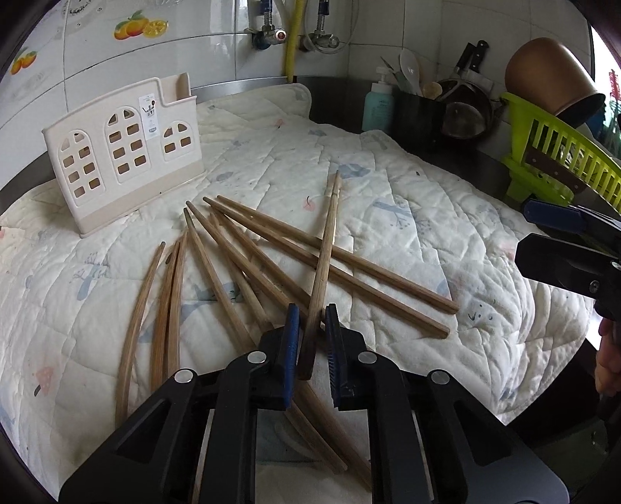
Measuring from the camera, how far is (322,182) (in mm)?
260

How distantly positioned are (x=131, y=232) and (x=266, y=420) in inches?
8.39

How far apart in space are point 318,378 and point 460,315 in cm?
10.5

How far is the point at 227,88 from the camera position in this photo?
1.149ft

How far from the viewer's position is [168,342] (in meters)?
0.116

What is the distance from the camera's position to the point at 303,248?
0.181 m

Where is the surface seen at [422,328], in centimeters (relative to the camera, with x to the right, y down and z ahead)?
(6.8, 4.8, 13.3)

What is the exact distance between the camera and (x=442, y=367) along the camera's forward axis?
11.2 centimetres

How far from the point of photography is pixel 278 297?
0.140 metres

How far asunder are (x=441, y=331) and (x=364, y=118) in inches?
19.11

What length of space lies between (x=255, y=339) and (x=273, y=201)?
5.71 inches

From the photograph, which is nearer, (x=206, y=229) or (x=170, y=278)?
(x=170, y=278)

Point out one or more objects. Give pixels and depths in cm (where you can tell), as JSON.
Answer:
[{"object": "cream plastic utensil holder", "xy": [120, 151], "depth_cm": 17.6}, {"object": "brown pot", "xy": [547, 78]}, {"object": "white quilted mat", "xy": [408, 217], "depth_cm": 21.7}, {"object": "green dish rack", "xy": [559, 163]}, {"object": "soap bottle", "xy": [379, 105], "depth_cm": 42.3}, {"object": "dark utensil pot", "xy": [419, 113], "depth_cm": 38.0}]

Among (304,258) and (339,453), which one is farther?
(304,258)

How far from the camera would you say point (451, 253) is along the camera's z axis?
0.182 meters

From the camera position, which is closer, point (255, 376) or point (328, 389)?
point (255, 376)

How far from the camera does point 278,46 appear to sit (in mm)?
367

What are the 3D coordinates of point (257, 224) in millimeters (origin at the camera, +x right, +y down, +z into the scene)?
(-45, -22, 192)
